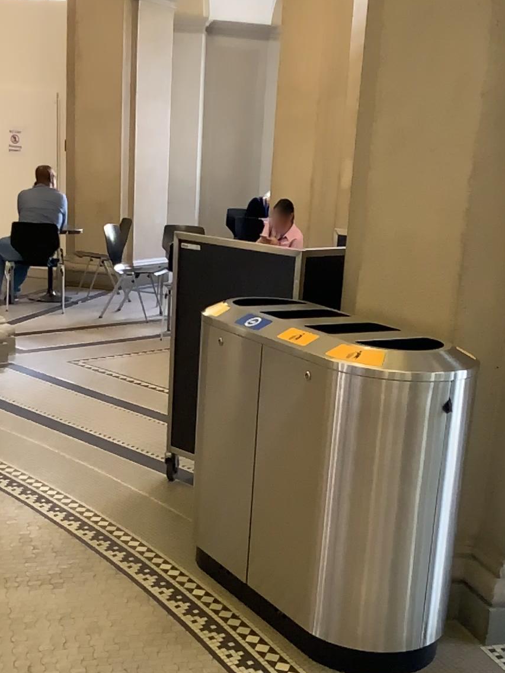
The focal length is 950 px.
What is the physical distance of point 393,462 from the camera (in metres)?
2.69

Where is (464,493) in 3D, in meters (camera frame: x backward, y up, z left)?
(-3.33, -0.56, -0.75)

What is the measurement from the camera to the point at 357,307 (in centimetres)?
359

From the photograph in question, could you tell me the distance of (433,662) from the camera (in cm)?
295

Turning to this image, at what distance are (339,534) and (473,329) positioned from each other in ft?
2.84

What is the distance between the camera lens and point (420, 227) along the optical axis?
10.9 feet

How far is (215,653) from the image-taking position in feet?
9.63

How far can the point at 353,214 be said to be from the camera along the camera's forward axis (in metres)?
3.61

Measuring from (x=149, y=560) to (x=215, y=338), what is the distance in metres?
0.94

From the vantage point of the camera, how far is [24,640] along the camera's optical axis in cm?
295

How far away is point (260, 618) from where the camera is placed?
124 inches

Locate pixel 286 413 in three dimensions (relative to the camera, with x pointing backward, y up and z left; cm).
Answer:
(-295, -24, -11)

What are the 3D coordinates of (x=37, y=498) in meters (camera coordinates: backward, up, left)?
(-4.19, -0.72, 0.96)

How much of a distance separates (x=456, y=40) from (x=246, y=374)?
1.27 meters

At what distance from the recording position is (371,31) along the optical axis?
11.2 feet
